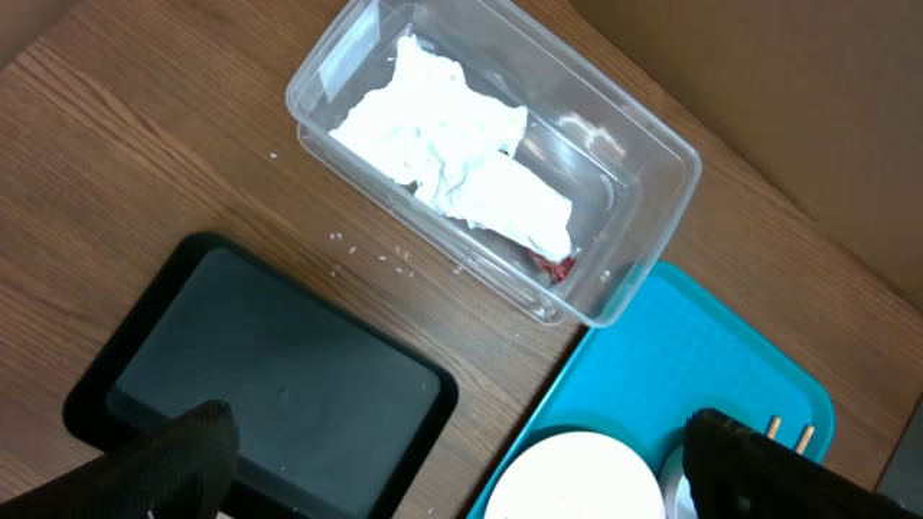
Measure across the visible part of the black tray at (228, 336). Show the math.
Physical size ≈ 28.6 cm
Opposite edges: (123, 321), (404, 489)
Size in pixels = √((404 - 123)² + (489 - 321)²) = 327 px
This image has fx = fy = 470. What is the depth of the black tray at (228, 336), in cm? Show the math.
Distance from the camera = focal length × physical size / size in pixels = 470 × 28.6 / 327 = 41.1 cm
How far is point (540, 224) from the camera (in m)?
0.424
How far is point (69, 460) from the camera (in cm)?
38.3
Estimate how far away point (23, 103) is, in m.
0.401
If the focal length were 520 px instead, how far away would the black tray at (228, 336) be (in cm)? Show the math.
Distance from the camera = focal length × physical size / size in pixels = 520 × 28.6 / 327 = 45.5 cm
